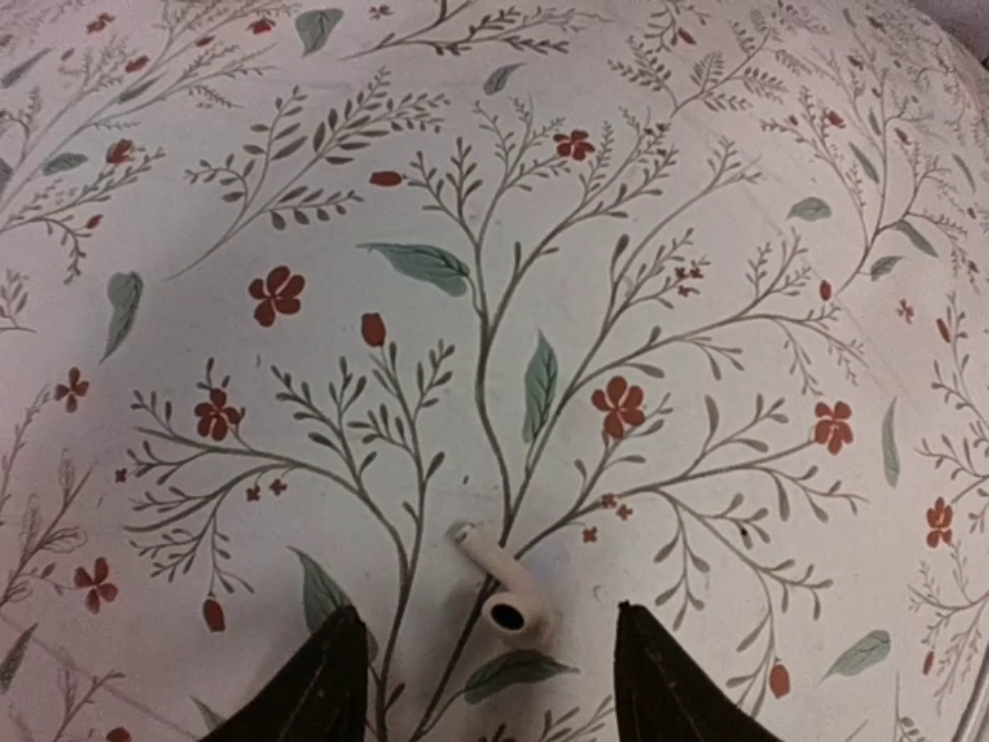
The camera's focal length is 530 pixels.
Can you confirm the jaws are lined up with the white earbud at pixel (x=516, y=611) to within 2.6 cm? Yes.
